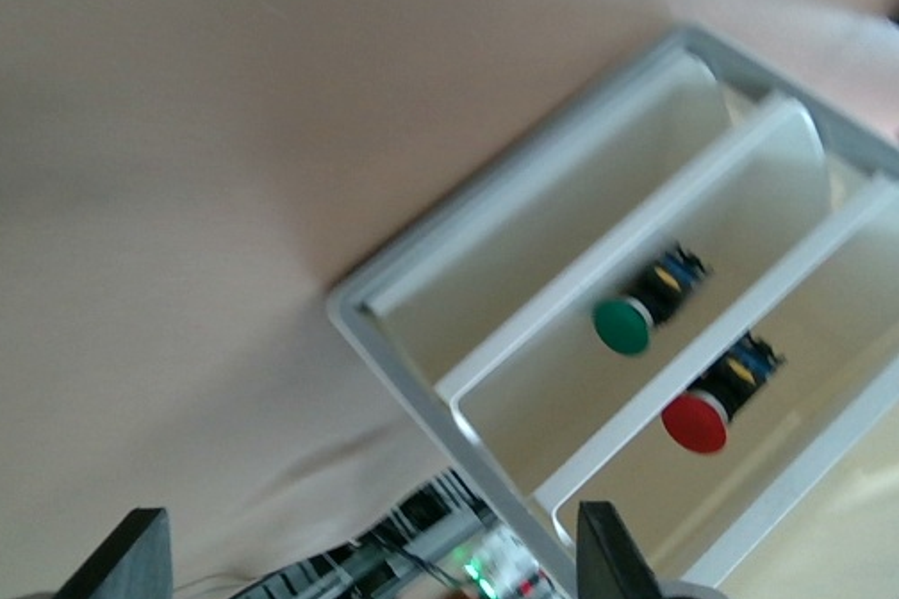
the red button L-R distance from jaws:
Right 168 mm.
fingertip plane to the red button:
230 mm.
